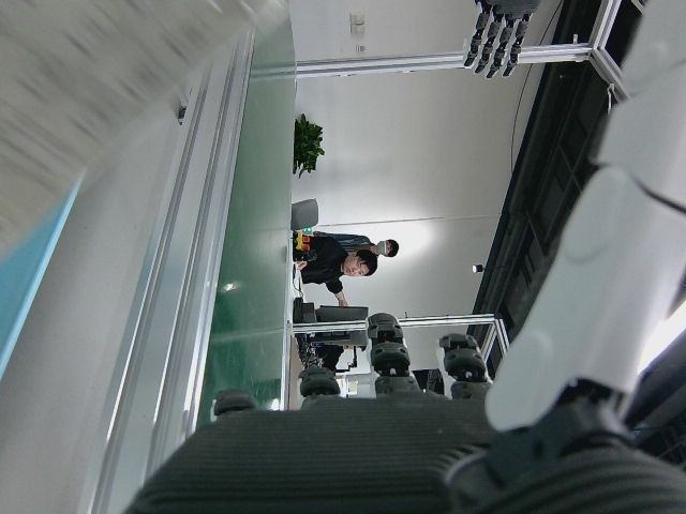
From where this photo was taken, how far away is the point at (661, 261)? The point at (661, 261) sits 7.8 centimetres from the camera.
How much distance separates the camera from the point at (160, 499)? From where the picture was taken, the point at (160, 499) is about 8.1 centimetres away.
What's the straight distance from the point at (257, 485) over to the point at (518, 403)? The point at (518, 403) lies at a distance from the point at (257, 485) of about 4.7 centimetres.
In this picture, how far from the camera is the point at (257, 485)? The distance from the camera to the point at (257, 485) comes out to 8.3 centimetres.
Give me the direct distance from the point at (653, 462) to the point at (477, 479). In the real scene, the point at (653, 462) and the point at (477, 479) are separated by 2.6 centimetres, point to point.
